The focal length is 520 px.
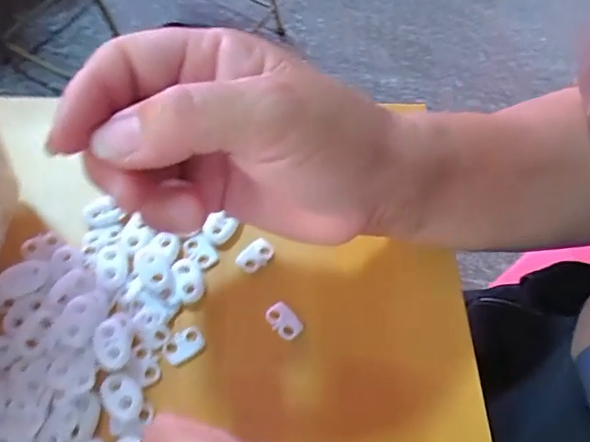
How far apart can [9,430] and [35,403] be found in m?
0.014

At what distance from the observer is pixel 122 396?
0.220 metres

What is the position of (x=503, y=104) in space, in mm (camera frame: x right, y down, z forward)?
(419, -235, 1042)

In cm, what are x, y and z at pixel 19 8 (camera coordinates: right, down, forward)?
(-69.1, -53.3, 130.1)

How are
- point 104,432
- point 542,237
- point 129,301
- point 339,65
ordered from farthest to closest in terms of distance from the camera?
point 339,65 → point 542,237 → point 129,301 → point 104,432

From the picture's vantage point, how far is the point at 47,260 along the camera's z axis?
0.254 metres

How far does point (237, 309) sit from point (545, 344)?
187mm

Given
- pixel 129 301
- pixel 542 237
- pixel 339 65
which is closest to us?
pixel 129 301

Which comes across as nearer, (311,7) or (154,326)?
(154,326)

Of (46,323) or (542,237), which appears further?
(542,237)

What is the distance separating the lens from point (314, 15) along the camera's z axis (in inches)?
46.55

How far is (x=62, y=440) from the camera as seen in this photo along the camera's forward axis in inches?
8.33

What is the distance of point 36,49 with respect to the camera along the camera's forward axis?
3.678 ft

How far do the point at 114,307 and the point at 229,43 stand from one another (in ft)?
0.444

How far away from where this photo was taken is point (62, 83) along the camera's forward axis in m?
1.047

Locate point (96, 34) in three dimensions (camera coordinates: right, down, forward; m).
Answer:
(-0.423, -0.398, 1.108)

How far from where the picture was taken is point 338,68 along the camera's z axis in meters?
1.082

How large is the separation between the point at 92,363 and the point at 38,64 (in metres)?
0.943

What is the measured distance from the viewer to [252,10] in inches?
44.62

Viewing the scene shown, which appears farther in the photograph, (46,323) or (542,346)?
(542,346)

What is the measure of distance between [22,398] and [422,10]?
3.930 ft

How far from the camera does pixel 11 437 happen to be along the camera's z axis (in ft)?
0.683

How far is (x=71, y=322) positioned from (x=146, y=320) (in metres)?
0.031
